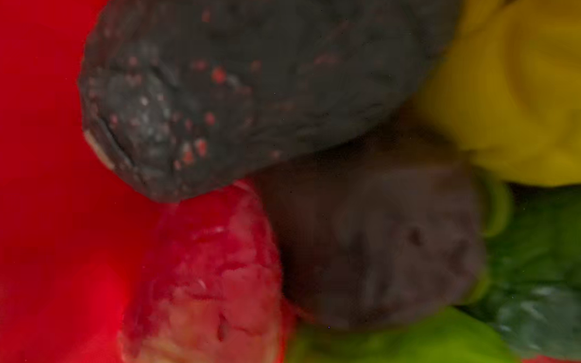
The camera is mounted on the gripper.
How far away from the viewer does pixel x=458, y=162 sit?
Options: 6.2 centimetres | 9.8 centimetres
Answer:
9.8 centimetres
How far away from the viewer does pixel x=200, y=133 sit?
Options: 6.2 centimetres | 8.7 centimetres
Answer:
6.2 centimetres
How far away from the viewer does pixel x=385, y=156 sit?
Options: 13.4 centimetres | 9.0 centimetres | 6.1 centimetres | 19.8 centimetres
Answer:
9.0 centimetres
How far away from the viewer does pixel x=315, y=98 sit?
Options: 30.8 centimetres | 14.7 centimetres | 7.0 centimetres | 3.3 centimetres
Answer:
7.0 centimetres
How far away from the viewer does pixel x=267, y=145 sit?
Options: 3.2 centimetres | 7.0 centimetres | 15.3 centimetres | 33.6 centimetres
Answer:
7.0 centimetres
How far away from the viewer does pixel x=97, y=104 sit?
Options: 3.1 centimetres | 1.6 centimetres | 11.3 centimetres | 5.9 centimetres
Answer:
5.9 centimetres
